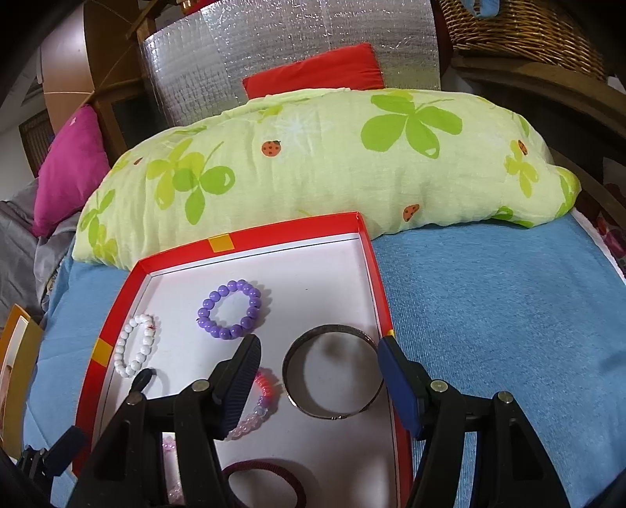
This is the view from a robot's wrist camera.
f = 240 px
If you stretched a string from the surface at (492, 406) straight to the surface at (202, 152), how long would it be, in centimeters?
Approximately 31.4 cm.
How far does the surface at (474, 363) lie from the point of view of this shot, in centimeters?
12.8 cm.
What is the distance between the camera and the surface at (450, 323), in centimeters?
That's 15.3 cm.
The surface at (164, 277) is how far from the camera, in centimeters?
The surface at (164, 277) sits about 24.0 cm away.
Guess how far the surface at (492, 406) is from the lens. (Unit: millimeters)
59 mm from the camera.
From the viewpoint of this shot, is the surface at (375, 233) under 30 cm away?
yes
